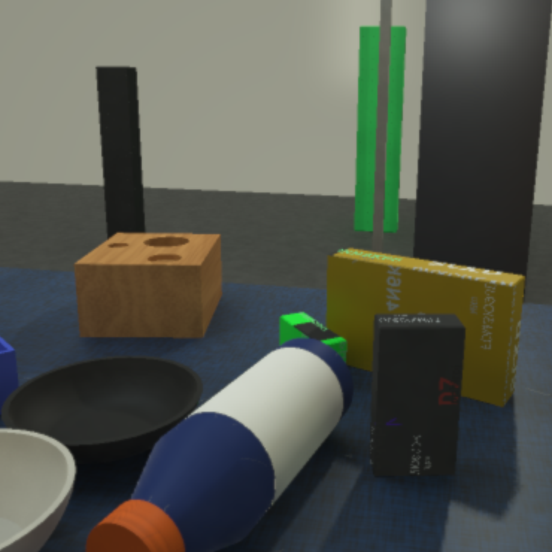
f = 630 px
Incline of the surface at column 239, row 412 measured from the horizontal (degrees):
14
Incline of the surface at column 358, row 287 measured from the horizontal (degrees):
90
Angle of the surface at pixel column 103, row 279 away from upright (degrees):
0
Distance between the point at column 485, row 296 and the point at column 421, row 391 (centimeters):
9.1
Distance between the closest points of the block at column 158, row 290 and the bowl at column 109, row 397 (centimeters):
8.8
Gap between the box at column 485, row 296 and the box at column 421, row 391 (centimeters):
6.4
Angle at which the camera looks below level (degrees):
16
